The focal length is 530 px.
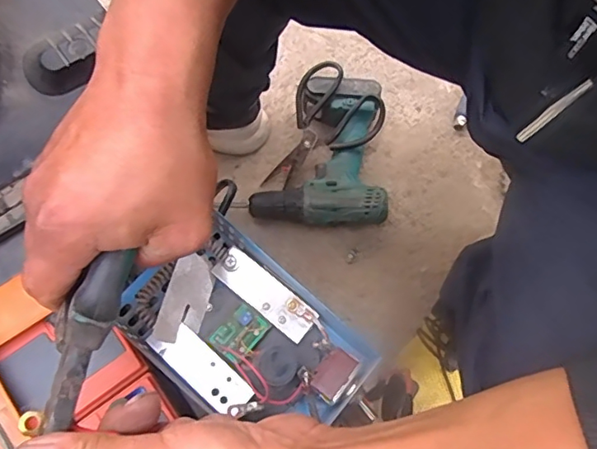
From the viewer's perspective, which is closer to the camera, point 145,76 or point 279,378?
point 145,76

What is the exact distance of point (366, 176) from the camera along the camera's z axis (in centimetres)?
73.1

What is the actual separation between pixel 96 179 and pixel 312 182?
1.510 ft

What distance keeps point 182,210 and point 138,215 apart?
0.02 metres

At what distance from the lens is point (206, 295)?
1.134ft

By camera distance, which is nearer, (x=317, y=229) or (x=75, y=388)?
(x=75, y=388)

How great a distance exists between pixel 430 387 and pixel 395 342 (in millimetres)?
75

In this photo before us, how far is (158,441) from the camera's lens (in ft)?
0.70

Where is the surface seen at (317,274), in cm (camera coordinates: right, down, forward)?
(2.5, 6.4, 67.9)

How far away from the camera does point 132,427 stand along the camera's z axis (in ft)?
0.82

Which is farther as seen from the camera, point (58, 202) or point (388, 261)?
point (388, 261)

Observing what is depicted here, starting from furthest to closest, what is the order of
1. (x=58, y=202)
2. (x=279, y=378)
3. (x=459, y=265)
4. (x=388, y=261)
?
(x=388, y=261) > (x=459, y=265) > (x=279, y=378) > (x=58, y=202)

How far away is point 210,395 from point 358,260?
1.288ft

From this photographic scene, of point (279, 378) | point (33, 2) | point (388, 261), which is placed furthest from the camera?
point (388, 261)

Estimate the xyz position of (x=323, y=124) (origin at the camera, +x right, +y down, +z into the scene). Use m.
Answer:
(0.034, -0.134, 0.704)

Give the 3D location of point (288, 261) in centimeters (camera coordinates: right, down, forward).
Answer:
(-1.3, 4.8, 68.4)

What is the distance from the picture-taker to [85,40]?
0.37 meters

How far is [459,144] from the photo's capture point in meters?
0.75

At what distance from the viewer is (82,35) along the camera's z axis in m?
0.37

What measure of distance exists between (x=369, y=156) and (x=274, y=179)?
0.455 ft

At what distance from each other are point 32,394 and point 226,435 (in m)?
0.18

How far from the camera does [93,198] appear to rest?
23.4cm

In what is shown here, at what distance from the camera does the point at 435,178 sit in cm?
72.7
